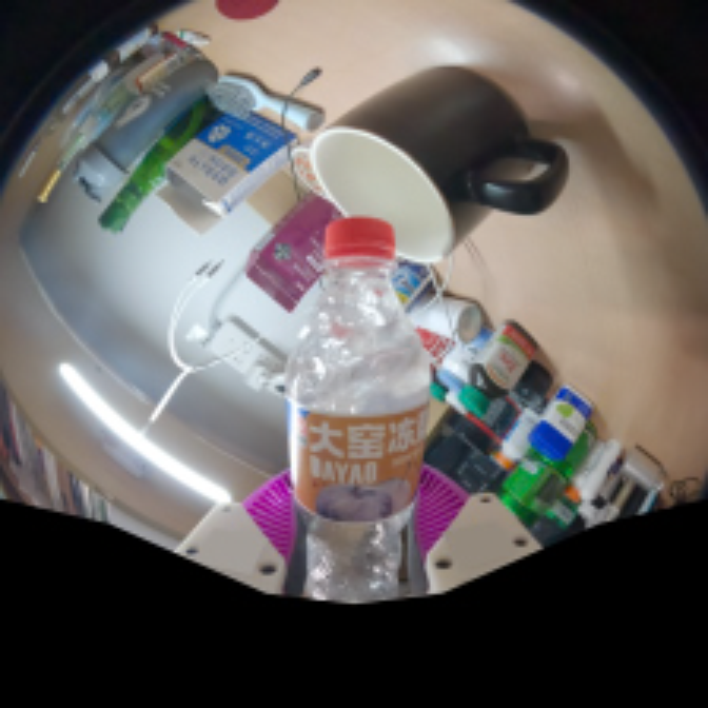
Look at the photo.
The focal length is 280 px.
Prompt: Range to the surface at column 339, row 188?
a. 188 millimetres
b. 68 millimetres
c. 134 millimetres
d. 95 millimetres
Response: c

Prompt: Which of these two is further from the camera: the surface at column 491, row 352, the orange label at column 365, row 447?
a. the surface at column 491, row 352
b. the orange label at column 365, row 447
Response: a

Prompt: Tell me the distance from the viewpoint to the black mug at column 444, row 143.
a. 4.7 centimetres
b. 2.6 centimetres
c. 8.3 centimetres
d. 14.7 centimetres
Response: c

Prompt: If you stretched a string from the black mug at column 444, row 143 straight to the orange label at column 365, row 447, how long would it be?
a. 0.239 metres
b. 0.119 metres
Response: b

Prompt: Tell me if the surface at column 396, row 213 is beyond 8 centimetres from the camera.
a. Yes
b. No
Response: a

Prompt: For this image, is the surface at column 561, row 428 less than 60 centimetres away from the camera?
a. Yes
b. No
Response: a

